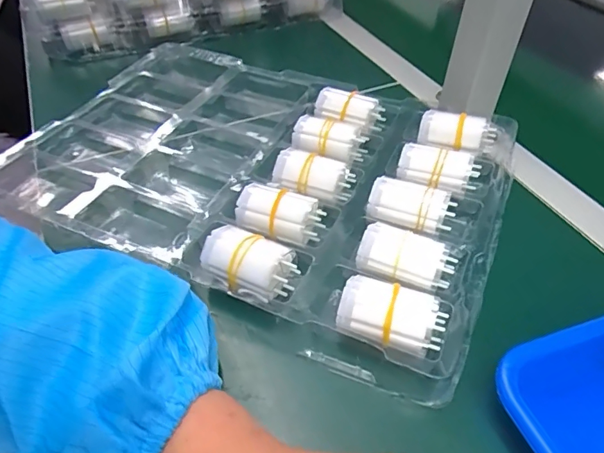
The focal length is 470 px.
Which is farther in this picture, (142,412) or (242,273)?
(242,273)

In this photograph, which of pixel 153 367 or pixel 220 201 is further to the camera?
pixel 220 201

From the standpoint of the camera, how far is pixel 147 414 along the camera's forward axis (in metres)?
0.203

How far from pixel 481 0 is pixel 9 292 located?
16.17 inches

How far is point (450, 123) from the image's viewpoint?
42.0cm

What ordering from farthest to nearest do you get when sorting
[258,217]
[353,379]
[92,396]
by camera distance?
[258,217] → [353,379] → [92,396]

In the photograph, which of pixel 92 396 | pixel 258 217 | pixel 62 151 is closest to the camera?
pixel 92 396

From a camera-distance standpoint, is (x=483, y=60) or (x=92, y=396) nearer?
(x=92, y=396)

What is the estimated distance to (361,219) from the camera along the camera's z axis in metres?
0.362

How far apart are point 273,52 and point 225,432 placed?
59.0cm

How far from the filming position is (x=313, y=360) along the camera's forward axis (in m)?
0.295

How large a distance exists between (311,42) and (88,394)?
61.7cm

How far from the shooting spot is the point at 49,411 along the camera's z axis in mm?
218

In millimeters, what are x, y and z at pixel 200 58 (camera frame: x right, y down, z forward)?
(-119, -197, 546)

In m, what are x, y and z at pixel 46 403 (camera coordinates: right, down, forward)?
(-0.120, 0.083, 0.218)

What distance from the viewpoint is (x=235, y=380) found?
28.8 centimetres

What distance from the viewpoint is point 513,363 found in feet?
0.881

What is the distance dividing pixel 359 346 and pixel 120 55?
49.0cm

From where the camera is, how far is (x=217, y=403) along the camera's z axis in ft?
0.734

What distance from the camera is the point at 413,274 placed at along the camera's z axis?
0.314 m

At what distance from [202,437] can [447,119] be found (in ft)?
1.108

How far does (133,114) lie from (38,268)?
0.291 m

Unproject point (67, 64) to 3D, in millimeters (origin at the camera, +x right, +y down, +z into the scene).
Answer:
(-290, -200, 574)
